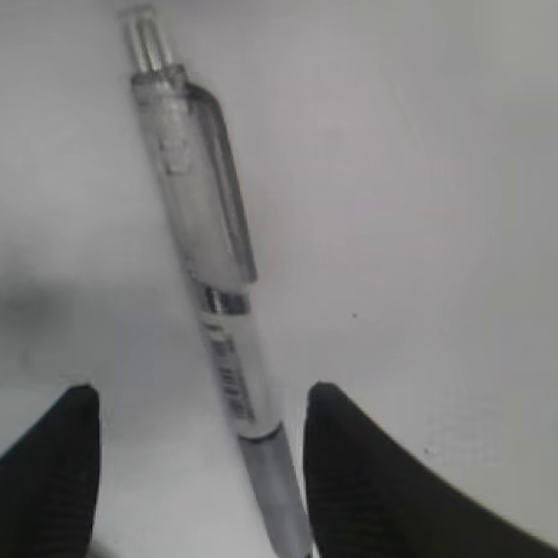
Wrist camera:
Which way should you move, and how far in each direction, so you point directly at the pen seen at [182, 120], in centimeters? The move is 0.4 centimeters left and 5.8 centimeters up.
how far forward along the approach axis is the pen seen at [182, 120] relative to the finger tips
Give it in centimeters. Still 1.9 centimeters.
